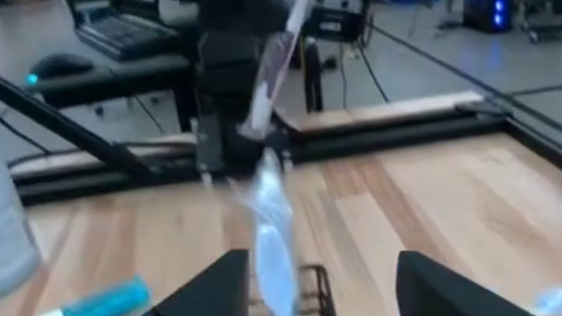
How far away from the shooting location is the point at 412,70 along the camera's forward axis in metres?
3.83

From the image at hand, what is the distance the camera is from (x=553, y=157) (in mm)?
595

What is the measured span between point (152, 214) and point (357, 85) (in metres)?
3.10

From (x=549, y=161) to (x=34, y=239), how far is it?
60.0cm

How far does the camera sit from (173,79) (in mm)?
1016

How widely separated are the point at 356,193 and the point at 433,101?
0.32 metres

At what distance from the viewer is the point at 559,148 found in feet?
1.95

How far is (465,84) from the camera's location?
3452 mm

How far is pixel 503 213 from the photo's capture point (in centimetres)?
51.2

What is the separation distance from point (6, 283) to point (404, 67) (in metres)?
3.77

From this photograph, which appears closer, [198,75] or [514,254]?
[514,254]

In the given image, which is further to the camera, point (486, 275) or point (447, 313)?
point (486, 275)

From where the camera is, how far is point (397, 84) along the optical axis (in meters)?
3.57

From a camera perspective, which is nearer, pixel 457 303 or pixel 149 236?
pixel 457 303

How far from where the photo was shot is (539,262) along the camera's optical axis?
436 mm

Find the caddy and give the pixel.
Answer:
(313,289)

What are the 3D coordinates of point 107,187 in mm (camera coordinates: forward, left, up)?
(641, 228, -39)

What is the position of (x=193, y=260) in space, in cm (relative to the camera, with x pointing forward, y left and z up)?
(49.0, 8.8, -10.3)
